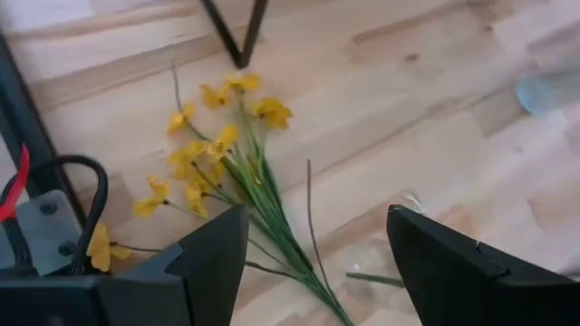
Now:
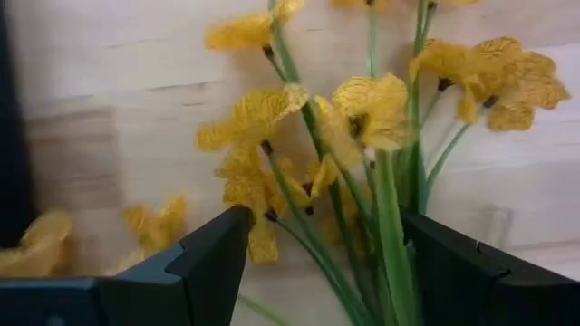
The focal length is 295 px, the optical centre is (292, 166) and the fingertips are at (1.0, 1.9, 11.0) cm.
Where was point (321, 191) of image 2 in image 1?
[222, 176]
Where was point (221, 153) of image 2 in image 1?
[174, 167]
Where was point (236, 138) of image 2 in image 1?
[179, 160]
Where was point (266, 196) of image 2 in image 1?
[196, 180]
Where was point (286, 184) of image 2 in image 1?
[206, 177]
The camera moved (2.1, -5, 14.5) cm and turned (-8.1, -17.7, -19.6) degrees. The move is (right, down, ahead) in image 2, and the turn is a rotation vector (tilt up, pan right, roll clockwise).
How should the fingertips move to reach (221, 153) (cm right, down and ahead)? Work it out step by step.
Match in image 1: (174, 167)
Lens distortion: small
With the camera's turn undone = (174, 167) rotated by (8.1, 17.7, 19.6) degrees = (281, 104)
Disparity in x = 281 − 221 = 60 px
Pixels from centre = 281 − 292 = -11 px
Depth = (focal length × move right − pixels from centre × move ahead) / disparity = (295 × 2.1 − (-11) × 14.5) / 60 = (619.5 − (-159.5)) / 60 = 779 / 60 = 13.0 cm
Right of the camera = (x − centre x) × depth / focal length = (221 − 292) × 13.0 / 295 = -3.1 cm
Down from the camera = (y − centre y) × depth / focal length = (153 − 166) × 13.0 / 295 = -0.6 cm
Offset = (right, down, depth) − fingertips = (-3.1, -0.6, 13.0) − (1.0, 1.9, 11.0) = (-4.1, -2.5, 2.0) cm
Would closing now pinch that exact spot? no
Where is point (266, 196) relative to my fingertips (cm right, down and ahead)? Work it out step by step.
Match in image 1: (196, 180)
Lens distortion: small
With the camera's turn undone = (196, 180) rotated by (8.1, 17.7, 19.6) degrees = (296, 122)
Disparity in y = 122 − 196 = -74 px
Pixels from centre = 122 − 166 = -44 px
Depth = (focal length × move down − pixels from centre × move ahead) / disparity = (295 × (-5) − (-44) × 14.5) / (-74) = (-1475 − (-638)) / (-74) = -837 / (-74) = 11.3 cm
Right of the camera = (x − centre x) × depth / focal length = (266 − 292) × 11.3 / 295 = -1.0 cm
Down from the camera = (y − centre y) × depth / focal length = (196 − 166) × 11.3 / 295 = 1.1 cm
Offset = (right, down, depth) − fingertips = (-1.0, 1.1, 11.3) − (1.0, 1.9, 11.0) = (-2.0, -0.8, 0.3) cm
Would closing now pinch that exact spot? maybe
